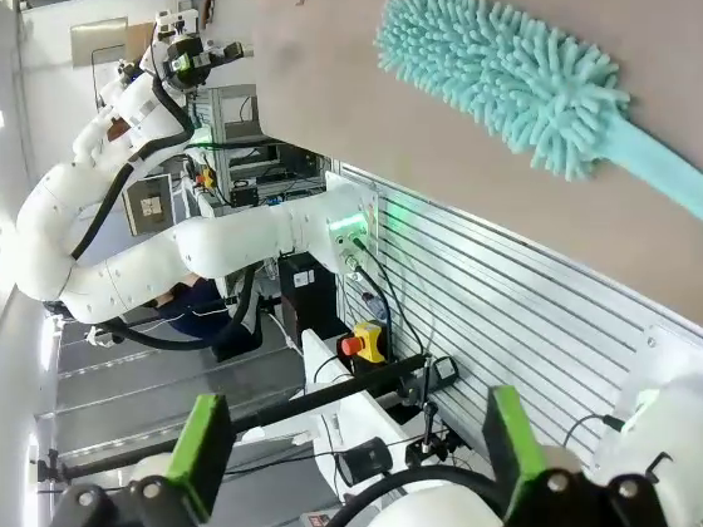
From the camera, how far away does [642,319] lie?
44.4 cm

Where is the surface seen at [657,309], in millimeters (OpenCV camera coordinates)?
(337, 49, 420)

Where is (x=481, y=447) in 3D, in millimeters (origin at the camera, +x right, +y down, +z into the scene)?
(243, 342, 775)

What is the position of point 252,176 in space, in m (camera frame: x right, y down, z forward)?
(-0.545, -0.485, 2.444)

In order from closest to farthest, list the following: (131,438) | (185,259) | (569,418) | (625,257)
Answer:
(625,257) < (569,418) < (185,259) < (131,438)

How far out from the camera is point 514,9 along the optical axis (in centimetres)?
34.7

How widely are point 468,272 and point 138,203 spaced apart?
288.8 centimetres

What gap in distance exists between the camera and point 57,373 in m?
3.93

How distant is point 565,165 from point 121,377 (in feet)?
15.41

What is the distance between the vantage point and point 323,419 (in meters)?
1.20

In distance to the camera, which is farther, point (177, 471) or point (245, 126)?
point (245, 126)

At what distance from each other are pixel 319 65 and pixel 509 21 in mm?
421

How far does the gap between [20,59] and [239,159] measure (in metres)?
4.95

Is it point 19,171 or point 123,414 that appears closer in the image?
point 123,414

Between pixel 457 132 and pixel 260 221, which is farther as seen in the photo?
pixel 260 221

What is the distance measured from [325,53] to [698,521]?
784 mm

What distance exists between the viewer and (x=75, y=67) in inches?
196.24

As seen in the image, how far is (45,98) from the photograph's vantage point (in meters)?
4.94

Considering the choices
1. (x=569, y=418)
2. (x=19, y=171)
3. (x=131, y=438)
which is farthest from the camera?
(x=19, y=171)

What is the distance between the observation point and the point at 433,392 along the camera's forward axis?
810 millimetres

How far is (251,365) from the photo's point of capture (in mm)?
4516

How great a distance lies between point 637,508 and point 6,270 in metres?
4.74

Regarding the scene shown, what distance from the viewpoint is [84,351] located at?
4.36m
